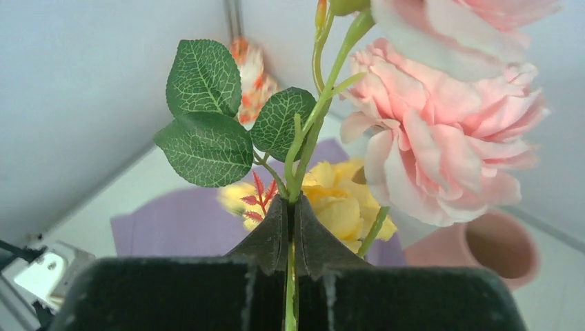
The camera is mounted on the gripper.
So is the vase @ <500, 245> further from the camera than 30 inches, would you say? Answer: no
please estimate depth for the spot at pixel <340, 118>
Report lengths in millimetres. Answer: 778 millimetres
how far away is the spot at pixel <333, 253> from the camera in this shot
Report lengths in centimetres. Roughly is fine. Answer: 8 centimetres
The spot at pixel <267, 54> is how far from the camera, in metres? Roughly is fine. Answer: 0.80 metres
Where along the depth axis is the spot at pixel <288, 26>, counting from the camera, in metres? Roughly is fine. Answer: 0.69 metres
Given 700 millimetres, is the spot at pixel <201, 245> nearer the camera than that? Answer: yes
